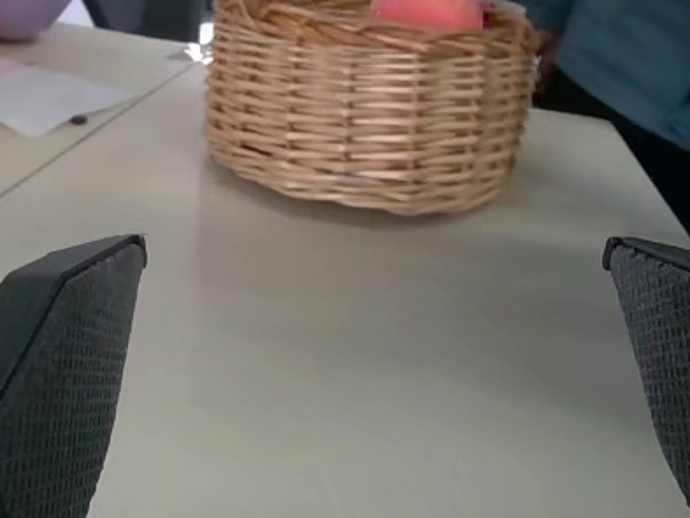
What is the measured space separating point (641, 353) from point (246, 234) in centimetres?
27.0

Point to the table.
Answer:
(334, 417)

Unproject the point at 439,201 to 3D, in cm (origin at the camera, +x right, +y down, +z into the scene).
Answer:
(5.3, -3.3, 38.8)

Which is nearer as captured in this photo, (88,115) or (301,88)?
(301,88)

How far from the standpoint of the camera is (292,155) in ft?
1.204

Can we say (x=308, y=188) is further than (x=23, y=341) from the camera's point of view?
Yes

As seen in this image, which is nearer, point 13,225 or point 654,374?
point 654,374

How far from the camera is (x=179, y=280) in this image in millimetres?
304

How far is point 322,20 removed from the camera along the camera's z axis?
0.345 m

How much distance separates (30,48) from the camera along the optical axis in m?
0.602

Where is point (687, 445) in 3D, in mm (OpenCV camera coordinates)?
(40, 22, 84)

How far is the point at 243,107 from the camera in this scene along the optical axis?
0.375m

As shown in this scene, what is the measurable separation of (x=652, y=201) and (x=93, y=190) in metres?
0.390

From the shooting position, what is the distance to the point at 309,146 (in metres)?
0.363

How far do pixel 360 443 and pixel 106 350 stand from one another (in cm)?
16.0

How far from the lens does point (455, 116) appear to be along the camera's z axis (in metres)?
0.364

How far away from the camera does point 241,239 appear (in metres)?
0.343

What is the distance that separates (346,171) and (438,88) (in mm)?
63
